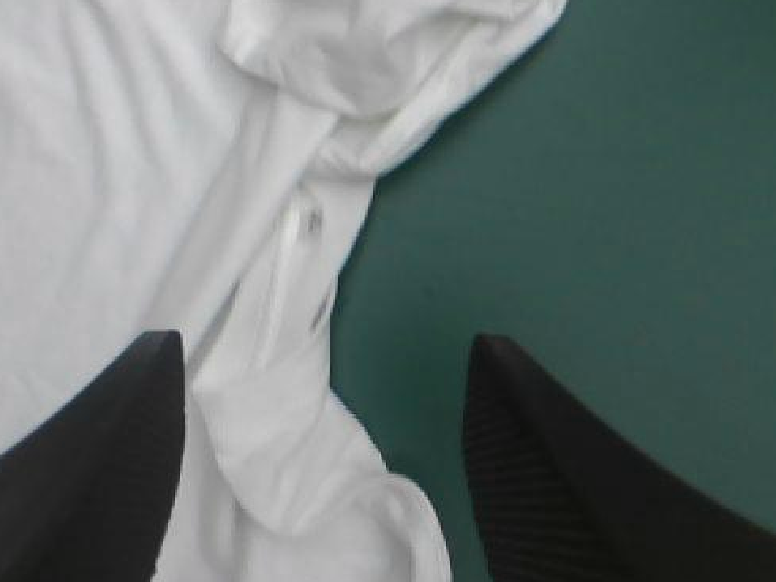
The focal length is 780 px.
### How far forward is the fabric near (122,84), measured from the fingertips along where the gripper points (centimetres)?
25.5

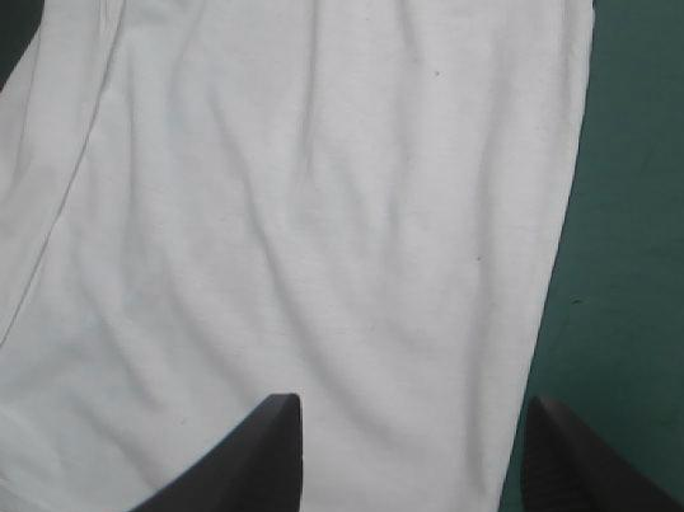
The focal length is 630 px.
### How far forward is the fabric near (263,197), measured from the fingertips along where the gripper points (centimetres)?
25.6

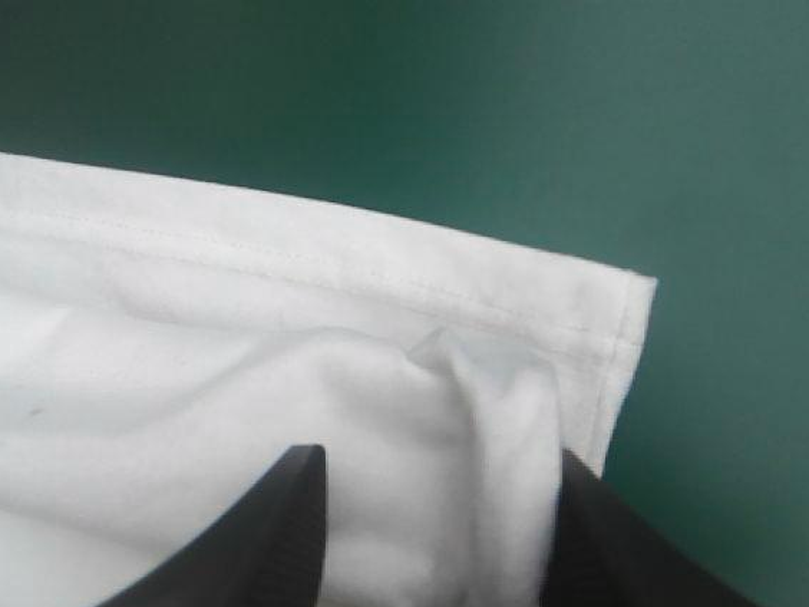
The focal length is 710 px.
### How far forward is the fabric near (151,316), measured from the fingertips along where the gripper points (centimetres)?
4.7

